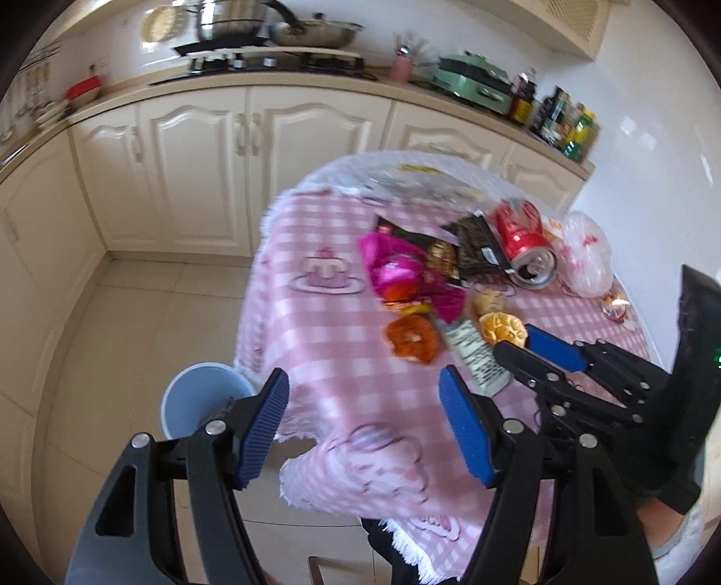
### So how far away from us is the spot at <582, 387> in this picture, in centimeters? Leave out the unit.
18.5

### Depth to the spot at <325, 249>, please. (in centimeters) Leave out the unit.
22.6

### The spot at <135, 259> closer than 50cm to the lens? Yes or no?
No.

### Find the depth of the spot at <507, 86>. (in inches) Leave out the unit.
24.5

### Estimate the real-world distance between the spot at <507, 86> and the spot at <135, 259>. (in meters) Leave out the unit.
1.702

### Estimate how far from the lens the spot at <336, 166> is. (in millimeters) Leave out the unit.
334

